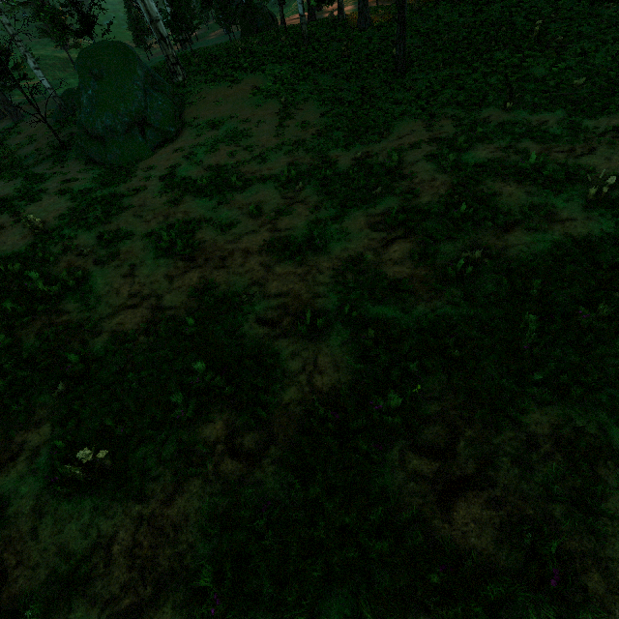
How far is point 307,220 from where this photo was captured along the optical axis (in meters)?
10.0

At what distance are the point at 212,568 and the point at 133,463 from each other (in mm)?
2394

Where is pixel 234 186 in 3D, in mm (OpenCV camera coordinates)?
(-3080, -5068, 12719)

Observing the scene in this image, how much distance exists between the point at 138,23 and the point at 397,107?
52.9m

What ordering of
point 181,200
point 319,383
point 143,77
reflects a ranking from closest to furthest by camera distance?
point 319,383 → point 181,200 → point 143,77

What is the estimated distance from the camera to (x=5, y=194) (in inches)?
614

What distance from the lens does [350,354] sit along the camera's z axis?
6.21 m

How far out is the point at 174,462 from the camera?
525 centimetres

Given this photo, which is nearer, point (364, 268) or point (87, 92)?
point (364, 268)

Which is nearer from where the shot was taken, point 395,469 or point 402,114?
point 395,469

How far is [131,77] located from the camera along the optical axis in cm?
1747

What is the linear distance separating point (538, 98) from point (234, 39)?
29220mm

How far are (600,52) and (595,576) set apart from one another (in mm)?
19971

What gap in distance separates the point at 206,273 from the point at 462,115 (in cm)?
1294

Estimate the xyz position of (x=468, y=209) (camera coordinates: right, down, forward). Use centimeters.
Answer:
(431, -271, 838)

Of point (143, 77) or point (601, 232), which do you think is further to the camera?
point (143, 77)

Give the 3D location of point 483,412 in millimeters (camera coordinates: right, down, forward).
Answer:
(2752, 1633, 4906)

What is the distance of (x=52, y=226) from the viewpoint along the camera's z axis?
1219 centimetres

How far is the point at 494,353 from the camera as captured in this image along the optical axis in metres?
5.63

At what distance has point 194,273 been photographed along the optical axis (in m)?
9.24

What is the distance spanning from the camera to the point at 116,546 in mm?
4559

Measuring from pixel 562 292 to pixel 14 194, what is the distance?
73.5 ft

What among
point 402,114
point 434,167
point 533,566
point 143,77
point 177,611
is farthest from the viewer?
point 143,77
